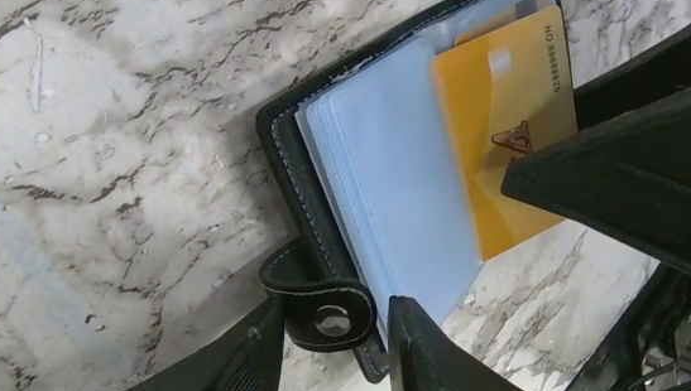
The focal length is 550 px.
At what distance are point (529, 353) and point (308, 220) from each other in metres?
0.172

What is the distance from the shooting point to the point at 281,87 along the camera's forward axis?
0.168m

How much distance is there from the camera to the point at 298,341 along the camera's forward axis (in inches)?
5.88

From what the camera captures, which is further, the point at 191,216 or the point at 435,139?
the point at 435,139

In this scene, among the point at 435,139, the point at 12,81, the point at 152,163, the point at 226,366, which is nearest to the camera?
the point at 226,366

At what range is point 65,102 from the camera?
0.437 feet

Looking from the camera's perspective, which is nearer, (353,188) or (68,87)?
(68,87)

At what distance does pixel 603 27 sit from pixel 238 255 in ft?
0.714

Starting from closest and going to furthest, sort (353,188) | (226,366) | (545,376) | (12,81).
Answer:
(226,366), (12,81), (353,188), (545,376)

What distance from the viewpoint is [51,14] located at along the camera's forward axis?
129 millimetres

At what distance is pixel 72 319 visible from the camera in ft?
0.457

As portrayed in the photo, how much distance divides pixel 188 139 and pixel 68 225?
38 mm

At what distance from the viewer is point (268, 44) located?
6.44 inches

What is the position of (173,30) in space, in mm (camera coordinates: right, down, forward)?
(-44, -42, 147)

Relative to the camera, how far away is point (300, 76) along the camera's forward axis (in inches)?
6.73

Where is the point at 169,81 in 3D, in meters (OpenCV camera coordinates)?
(-0.046, -0.030, 0.147)

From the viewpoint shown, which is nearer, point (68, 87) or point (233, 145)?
point (68, 87)

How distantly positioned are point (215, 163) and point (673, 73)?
16.5 centimetres

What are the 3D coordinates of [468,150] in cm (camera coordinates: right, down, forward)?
(4.5, -1.6, 20.1)

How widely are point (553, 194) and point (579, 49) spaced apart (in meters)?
0.113

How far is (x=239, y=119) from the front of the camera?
0.527 ft

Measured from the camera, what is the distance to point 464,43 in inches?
7.56

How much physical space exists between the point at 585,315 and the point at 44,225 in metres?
0.280
